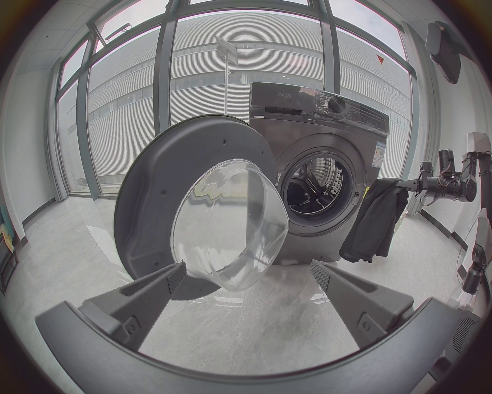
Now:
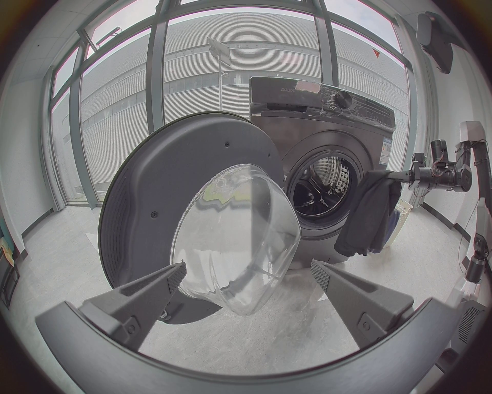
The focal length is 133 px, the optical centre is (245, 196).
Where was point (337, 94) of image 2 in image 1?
[331, 99]
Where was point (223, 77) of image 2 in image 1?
[229, 76]
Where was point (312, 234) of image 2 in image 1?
[305, 231]
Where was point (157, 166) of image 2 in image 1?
[169, 155]
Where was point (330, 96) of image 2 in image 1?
[324, 101]
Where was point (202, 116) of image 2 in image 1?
[206, 118]
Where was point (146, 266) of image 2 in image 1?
[151, 235]
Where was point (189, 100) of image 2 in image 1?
[194, 99]
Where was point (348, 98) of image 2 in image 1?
[341, 103]
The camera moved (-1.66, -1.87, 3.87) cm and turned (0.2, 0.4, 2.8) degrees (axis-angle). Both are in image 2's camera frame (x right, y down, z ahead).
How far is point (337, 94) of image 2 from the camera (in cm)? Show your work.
Same point in image 1: (331, 99)
Lens distortion: too large to triangulate
Depth: about 28.8 cm
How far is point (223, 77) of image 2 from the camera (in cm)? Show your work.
Same point in image 1: (229, 76)
Lens distortion: too large to triangulate
Depth: about 85.3 cm
